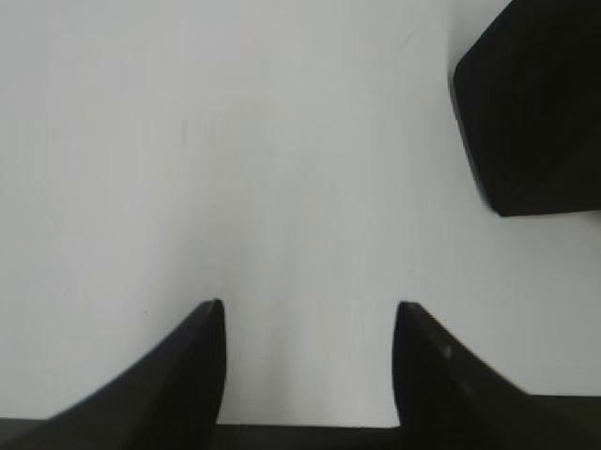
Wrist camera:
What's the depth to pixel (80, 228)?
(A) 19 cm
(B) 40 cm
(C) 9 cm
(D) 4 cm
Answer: B
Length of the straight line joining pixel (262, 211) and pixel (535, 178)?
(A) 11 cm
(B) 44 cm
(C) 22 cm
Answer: C
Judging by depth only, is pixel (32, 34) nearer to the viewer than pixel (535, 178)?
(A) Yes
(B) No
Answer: B
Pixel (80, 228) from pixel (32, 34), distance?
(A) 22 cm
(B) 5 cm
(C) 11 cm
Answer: A
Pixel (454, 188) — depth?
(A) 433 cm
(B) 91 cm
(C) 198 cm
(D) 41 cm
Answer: D
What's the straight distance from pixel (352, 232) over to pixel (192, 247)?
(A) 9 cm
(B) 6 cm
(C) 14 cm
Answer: C
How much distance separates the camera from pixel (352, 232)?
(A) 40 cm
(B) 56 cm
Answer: A
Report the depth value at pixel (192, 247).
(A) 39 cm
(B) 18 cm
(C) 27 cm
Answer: A
